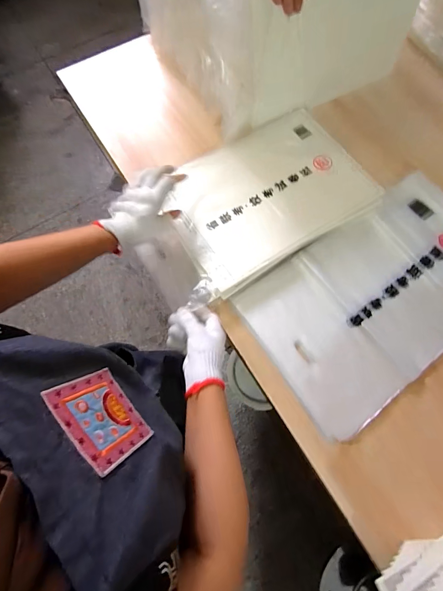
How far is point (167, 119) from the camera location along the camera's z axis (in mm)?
733

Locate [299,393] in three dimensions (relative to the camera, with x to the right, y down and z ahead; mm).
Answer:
(131, 161, 528)

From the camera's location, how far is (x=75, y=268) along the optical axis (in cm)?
48.7

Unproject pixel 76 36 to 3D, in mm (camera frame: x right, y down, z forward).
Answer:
(-897, -1616, 2020)

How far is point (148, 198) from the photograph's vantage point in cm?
51.7

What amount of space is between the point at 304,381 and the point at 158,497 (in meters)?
0.325

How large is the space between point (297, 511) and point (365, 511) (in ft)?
2.982

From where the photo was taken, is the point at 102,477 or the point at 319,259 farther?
the point at 319,259

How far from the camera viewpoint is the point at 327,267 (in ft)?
1.907

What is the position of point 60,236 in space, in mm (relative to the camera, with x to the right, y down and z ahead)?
(-228, -85, 470)

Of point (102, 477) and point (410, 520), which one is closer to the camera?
point (102, 477)

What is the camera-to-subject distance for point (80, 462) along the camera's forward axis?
243 millimetres

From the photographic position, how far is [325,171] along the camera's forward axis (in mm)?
623

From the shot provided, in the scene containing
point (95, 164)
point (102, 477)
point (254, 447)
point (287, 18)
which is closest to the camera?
point (102, 477)

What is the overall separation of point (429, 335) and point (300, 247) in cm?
26.9

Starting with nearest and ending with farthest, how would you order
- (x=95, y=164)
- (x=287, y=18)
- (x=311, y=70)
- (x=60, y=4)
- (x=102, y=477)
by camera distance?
(x=102, y=477), (x=287, y=18), (x=311, y=70), (x=95, y=164), (x=60, y=4)

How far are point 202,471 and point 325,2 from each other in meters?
0.728

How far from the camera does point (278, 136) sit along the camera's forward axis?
653mm

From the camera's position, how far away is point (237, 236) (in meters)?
0.588

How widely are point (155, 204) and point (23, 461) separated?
393 mm

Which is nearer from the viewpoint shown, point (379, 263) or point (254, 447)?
point (379, 263)

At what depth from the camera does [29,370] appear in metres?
0.267

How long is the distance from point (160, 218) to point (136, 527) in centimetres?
41.8
